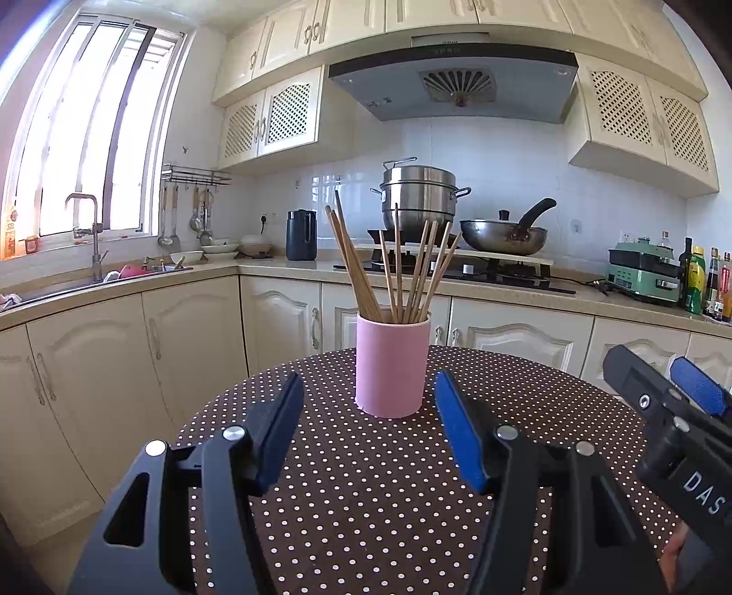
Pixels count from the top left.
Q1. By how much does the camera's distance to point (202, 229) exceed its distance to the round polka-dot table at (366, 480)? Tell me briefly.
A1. About 117.5 centimetres further away.

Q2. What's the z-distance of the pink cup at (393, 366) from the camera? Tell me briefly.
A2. 28.4 centimetres, roughly.

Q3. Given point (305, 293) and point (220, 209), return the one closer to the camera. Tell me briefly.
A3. Point (305, 293) is closest.

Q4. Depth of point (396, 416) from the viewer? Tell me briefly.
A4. The camera is 29.8 centimetres from point (396, 416).

